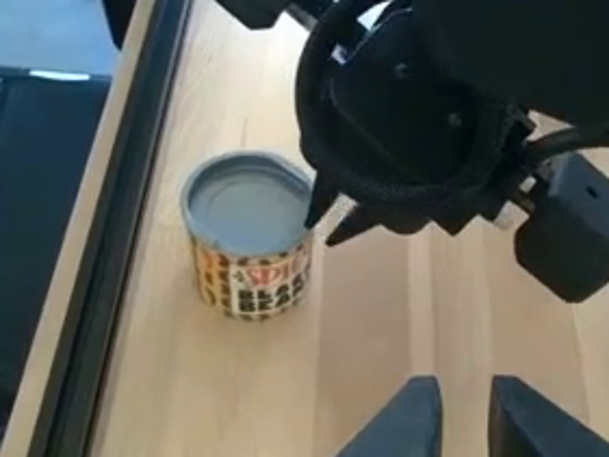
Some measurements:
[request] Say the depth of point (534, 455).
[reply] 74 mm.
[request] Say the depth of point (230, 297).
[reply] 360 mm.
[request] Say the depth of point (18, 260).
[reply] 824 mm.
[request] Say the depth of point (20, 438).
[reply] 315 mm.
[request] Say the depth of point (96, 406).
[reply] 336 mm.
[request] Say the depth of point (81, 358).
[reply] 338 mm.
